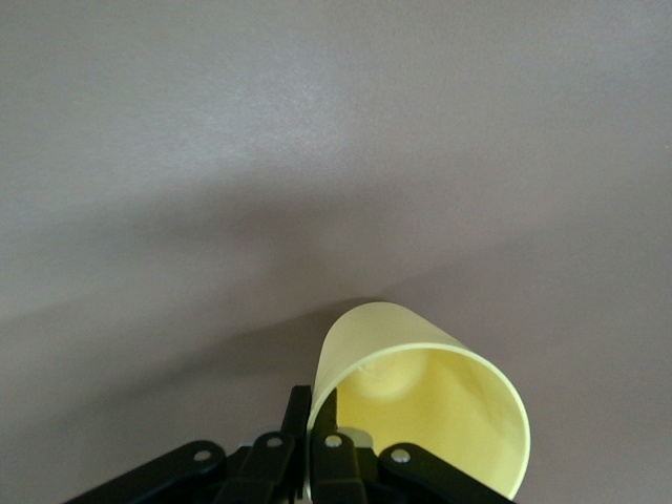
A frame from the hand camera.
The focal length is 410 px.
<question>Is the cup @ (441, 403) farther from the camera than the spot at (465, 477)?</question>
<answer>Yes</answer>
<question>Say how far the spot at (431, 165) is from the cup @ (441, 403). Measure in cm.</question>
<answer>Roughly 12.1 centimetres</answer>
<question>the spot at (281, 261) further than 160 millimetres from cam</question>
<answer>Yes</answer>
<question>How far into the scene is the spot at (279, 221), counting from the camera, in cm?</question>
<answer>Roughly 20.7 centimetres</answer>
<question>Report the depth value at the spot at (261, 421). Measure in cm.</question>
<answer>Roughly 22.8 centimetres</answer>
